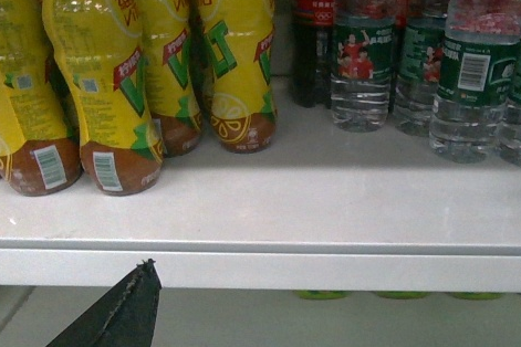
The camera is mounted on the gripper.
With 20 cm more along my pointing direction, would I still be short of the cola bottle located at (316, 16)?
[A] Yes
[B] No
A
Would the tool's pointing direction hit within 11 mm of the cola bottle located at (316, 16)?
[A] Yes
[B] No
B
